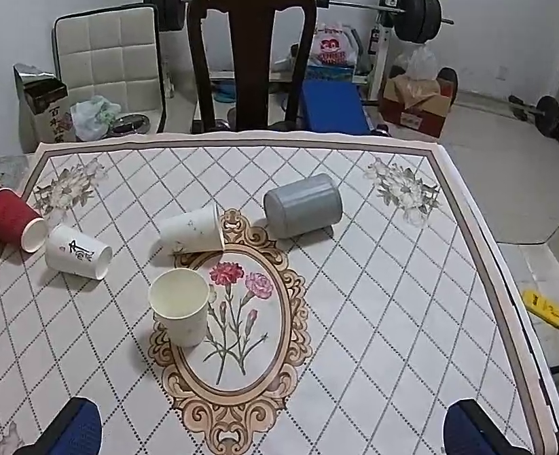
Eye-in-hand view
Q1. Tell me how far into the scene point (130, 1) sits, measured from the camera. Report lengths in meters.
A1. 2.05

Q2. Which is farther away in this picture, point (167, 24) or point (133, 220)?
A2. point (167, 24)

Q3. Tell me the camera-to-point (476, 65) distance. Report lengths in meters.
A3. 2.51

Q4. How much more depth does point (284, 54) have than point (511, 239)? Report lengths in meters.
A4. 0.58

